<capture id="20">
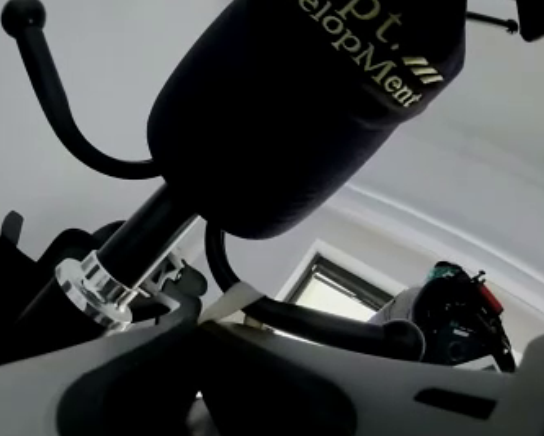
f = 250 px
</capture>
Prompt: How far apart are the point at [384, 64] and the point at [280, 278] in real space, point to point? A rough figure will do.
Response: Around 184 centimeters

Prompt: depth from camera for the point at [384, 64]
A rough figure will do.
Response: Around 8 centimeters

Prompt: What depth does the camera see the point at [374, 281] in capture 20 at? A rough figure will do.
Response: Around 195 centimeters

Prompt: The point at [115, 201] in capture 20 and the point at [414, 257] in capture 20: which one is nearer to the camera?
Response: The point at [115, 201] in capture 20

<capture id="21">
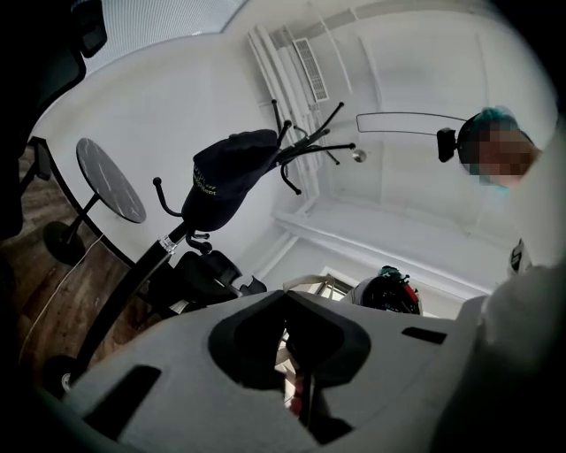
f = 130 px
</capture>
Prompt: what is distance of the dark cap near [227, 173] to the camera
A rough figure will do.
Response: Around 22 centimeters

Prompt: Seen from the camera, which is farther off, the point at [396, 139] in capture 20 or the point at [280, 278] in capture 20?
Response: The point at [396, 139] in capture 20

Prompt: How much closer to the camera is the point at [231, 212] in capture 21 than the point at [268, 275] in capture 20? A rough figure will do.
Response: 158 centimeters

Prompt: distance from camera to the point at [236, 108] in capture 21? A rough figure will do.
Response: Around 137 centimeters

